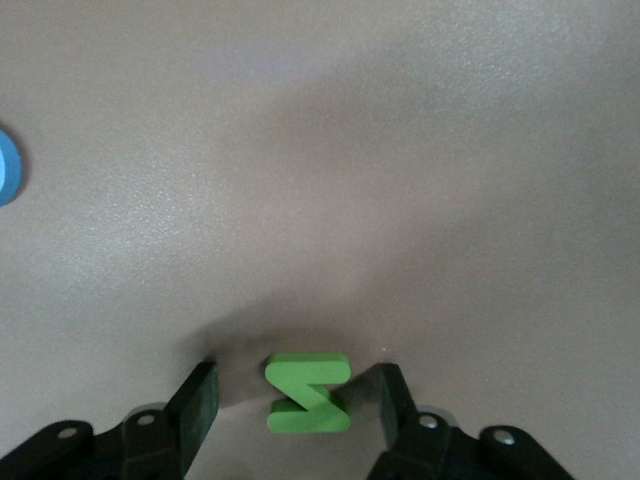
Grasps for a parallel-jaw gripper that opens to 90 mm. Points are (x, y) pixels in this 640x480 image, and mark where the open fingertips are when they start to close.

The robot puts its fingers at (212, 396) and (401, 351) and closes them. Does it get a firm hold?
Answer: Yes

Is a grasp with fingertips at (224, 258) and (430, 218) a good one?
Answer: No

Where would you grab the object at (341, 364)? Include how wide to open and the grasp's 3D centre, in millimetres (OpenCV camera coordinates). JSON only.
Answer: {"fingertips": [[277, 295], [331, 474]], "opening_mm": 79, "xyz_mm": [-7, 57, 150]}

